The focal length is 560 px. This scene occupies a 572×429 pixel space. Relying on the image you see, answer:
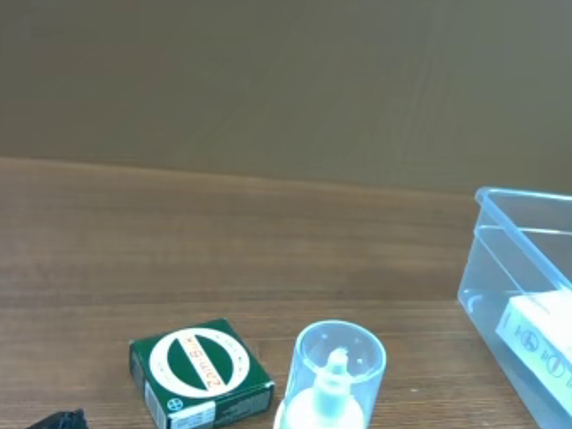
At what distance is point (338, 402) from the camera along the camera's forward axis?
0.17 metres

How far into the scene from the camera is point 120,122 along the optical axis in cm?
58.7

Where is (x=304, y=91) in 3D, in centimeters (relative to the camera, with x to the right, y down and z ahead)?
(2.2, -12.9, 59.3)

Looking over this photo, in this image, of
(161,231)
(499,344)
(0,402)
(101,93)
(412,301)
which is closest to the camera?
(0,402)

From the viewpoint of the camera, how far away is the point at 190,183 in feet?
1.95

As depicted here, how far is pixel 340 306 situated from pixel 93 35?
1.113 ft

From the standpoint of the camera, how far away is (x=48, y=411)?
1.035 ft

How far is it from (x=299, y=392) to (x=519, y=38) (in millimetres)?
546

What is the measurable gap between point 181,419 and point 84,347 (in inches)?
3.99

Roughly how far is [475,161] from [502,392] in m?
0.36

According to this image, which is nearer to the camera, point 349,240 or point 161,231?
point 161,231

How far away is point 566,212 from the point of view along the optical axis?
0.45 meters

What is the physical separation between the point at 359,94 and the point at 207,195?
0.19 meters

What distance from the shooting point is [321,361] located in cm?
18.0

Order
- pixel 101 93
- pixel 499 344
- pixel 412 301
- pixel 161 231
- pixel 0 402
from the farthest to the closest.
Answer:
pixel 101 93 → pixel 161 231 → pixel 412 301 → pixel 499 344 → pixel 0 402

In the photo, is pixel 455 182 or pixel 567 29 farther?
pixel 455 182

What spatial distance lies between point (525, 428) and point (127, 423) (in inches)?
9.70

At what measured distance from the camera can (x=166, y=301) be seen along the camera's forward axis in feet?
1.36

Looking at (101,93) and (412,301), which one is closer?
(412,301)

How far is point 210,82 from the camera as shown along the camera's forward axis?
578 millimetres

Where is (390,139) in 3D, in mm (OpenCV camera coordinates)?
(121, -86, 633)

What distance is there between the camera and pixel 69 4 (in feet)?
1.73

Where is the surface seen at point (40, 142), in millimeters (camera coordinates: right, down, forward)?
(-240, -70, 586)
